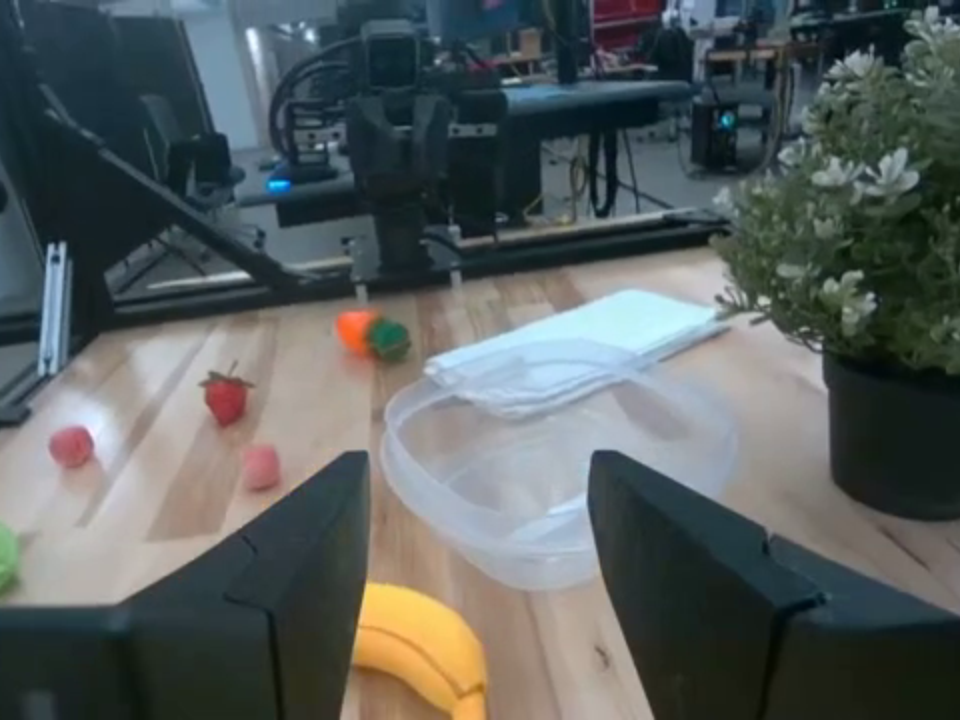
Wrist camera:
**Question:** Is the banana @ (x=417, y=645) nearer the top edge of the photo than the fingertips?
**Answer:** No

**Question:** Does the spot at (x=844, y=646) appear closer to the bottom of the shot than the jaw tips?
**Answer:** Yes

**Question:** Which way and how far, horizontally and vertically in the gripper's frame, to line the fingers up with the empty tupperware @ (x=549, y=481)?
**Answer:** 0.065 meters right and 0.140 meters down

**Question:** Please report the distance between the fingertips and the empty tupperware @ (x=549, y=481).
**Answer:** Roughly 0.283 meters

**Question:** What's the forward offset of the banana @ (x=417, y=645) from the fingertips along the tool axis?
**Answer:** Roughly 0.103 meters

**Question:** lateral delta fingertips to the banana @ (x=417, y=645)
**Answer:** 0.011 meters left

